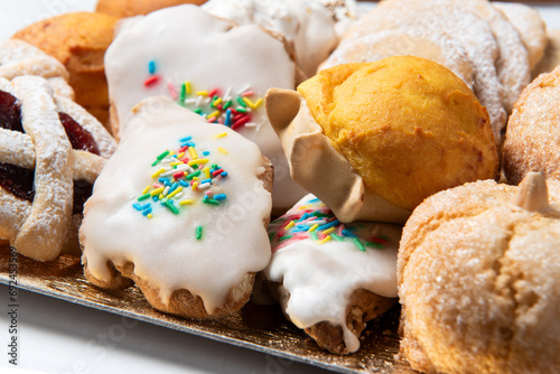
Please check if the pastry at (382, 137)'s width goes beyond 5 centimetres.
Yes
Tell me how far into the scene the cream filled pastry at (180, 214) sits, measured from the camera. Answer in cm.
28.2 centimetres
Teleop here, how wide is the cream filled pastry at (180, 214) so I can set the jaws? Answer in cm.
5.8 centimetres
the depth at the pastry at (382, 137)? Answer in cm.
27.1 centimetres
